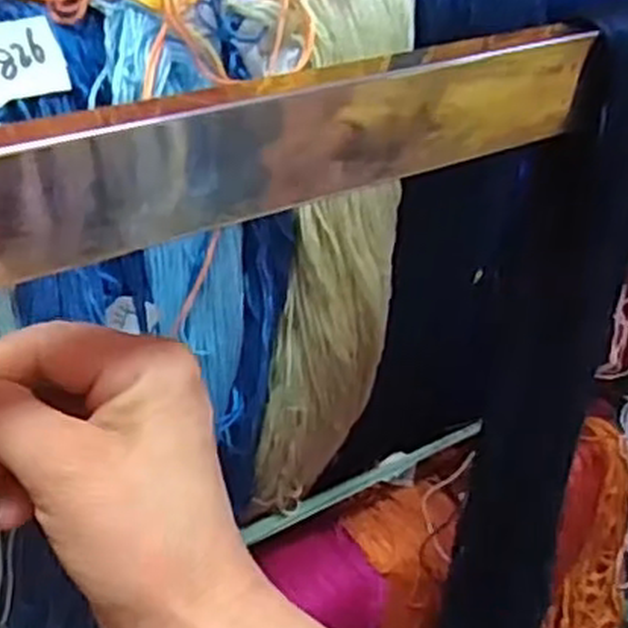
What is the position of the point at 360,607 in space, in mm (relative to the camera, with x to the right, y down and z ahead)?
(24, 156, 456)

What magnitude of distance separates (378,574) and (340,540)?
2.7 cm

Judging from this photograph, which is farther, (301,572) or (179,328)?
(301,572)

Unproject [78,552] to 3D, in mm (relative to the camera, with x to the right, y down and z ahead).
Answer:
(-59, 60, 209)

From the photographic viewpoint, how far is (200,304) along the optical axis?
309mm

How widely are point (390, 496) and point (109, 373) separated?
299 mm

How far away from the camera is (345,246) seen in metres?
0.333

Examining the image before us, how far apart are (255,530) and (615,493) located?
0.860 ft

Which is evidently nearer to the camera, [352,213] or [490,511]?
[352,213]

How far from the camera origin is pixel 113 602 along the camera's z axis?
212mm

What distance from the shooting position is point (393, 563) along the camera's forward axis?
0.470m

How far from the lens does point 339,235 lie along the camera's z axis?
0.330 metres

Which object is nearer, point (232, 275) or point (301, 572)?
point (232, 275)

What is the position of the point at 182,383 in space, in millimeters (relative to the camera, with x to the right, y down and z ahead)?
(-36, 19, 230)

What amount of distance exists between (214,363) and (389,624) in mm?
239

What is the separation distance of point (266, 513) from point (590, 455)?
23.4 cm

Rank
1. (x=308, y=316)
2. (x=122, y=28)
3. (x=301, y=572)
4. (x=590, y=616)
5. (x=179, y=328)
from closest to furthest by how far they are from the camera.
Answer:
(x=122, y=28)
(x=179, y=328)
(x=308, y=316)
(x=301, y=572)
(x=590, y=616)

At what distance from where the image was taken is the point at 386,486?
504 mm

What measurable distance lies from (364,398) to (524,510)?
90 millimetres

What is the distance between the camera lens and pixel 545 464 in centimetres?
35.2

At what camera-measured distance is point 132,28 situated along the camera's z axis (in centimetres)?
25.4

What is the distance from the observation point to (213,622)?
214 mm

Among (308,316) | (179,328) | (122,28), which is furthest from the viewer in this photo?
(308,316)
